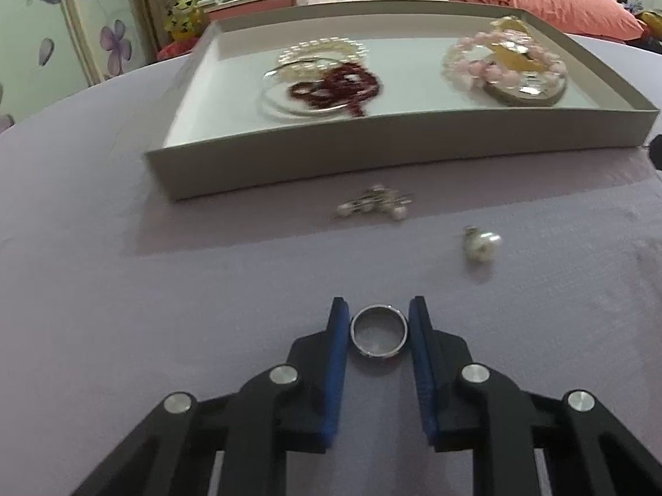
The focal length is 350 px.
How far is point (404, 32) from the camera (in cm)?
29.8
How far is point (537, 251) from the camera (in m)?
0.15
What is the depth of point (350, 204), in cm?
16.0
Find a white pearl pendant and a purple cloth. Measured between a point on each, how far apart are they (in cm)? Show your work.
White pearl pendant: at (479, 246), depth: about 14.1 cm
Purple cloth: at (96, 308), depth: about 12.1 cm
Offset in the image plane: about 17.7 cm
Depth offset = 14.1 - 12.1 = 2.0 cm
Distance = sqrt(offset in the image plane^2 + depth offset^2) = sqrt(17.7^2 + 2.0^2) = 17.8 cm
